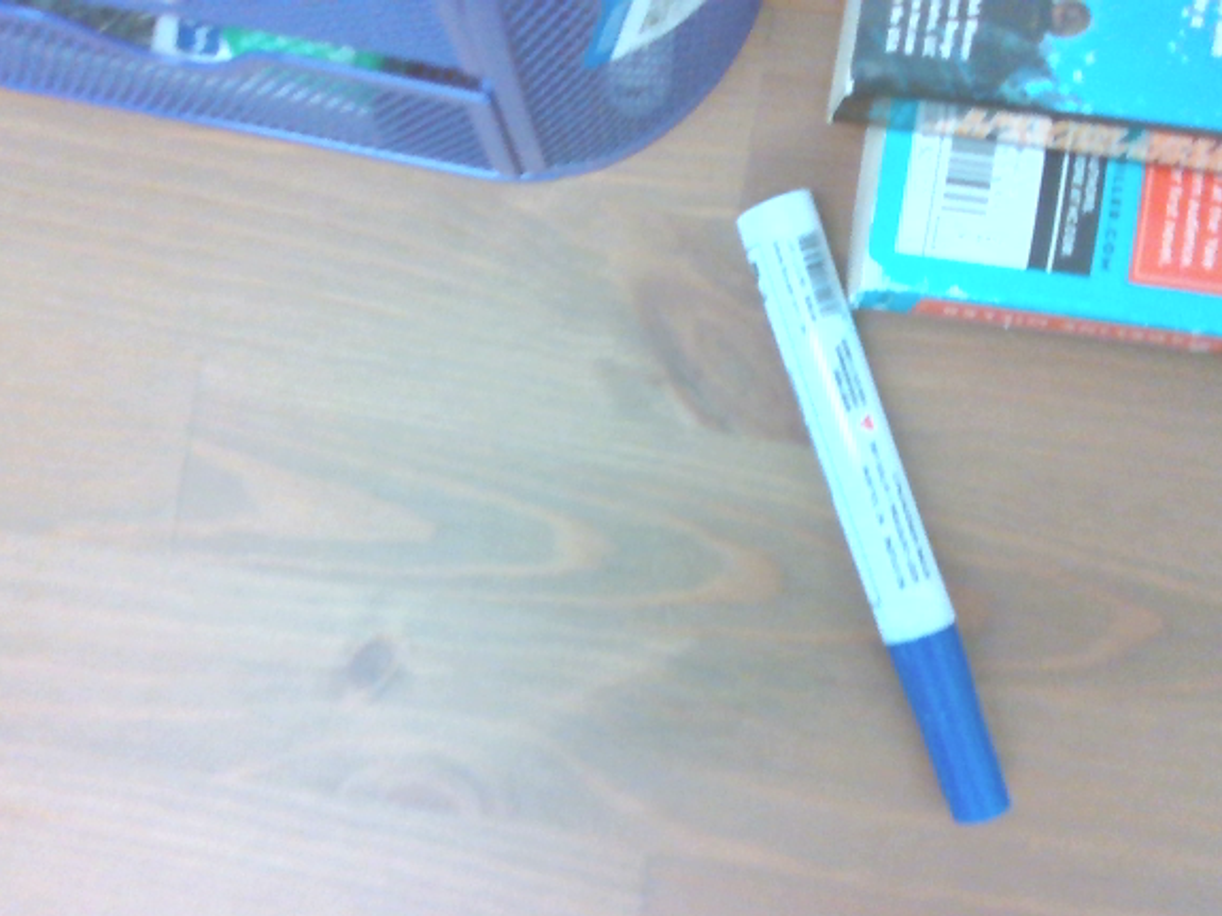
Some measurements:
* **spatial distance the books at [1055, 192] to the marker at [874, 500] (millimeters):** 71
* **longest extent of the marker (millimeters):** 139
* **the marker depth value (millimeters):** 271
* **the marker_width (millimeters):** 16
